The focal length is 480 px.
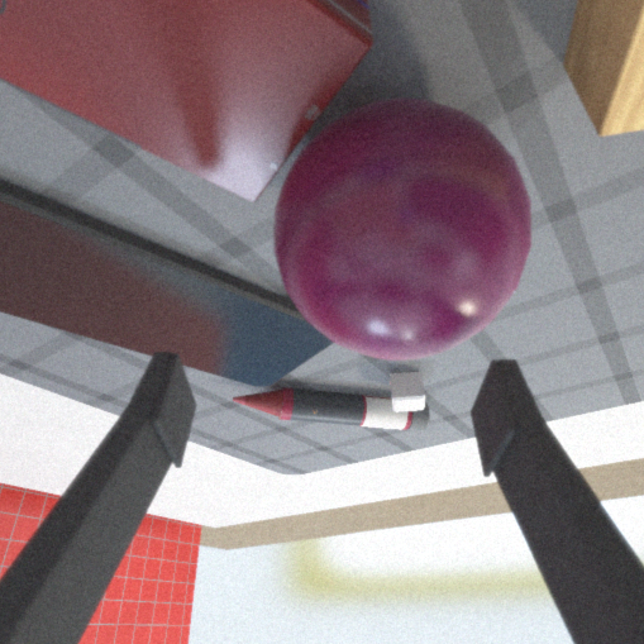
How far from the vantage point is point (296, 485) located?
1.534 ft

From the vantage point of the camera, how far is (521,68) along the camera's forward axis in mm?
127

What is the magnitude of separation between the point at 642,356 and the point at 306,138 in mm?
222

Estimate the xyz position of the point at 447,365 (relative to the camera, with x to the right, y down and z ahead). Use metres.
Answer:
(0.069, 0.024, 0.263)

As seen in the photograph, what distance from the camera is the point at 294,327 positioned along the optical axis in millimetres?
214

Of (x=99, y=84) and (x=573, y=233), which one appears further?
(x=573, y=233)

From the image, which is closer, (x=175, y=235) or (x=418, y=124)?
(x=418, y=124)

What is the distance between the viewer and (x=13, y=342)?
0.24 m

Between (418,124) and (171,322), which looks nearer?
(418,124)

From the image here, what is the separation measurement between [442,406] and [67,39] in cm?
27.3

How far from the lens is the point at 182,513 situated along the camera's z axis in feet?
1.85

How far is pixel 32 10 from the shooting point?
0.09 metres

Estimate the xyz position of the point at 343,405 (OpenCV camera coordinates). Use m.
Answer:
(0.013, 0.049, 0.279)

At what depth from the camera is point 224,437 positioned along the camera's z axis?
1.156ft

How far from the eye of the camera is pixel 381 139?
0.333 ft

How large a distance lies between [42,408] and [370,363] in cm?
21.2

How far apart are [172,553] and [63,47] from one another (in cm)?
64.9
